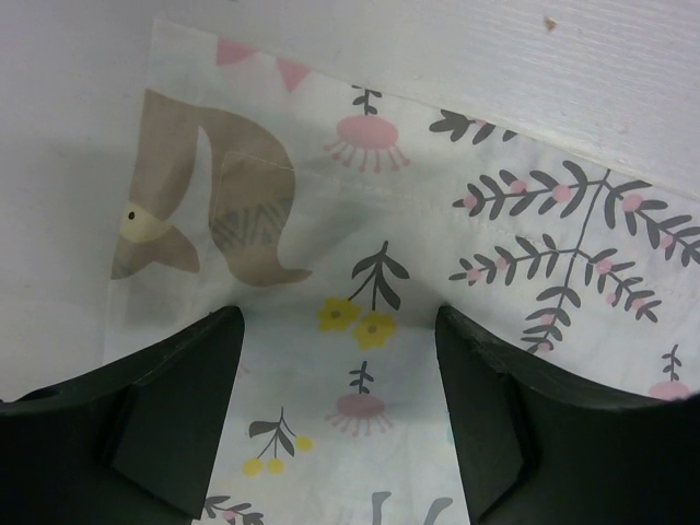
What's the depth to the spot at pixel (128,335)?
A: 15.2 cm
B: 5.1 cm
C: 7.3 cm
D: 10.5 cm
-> A
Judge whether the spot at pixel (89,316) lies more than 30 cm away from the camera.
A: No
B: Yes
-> A
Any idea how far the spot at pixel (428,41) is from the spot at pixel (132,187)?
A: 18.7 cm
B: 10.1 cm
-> B
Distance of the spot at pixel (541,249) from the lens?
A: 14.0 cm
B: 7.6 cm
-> A
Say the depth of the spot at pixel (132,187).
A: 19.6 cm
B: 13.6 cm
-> B
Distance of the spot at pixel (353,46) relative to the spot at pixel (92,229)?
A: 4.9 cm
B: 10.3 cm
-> B
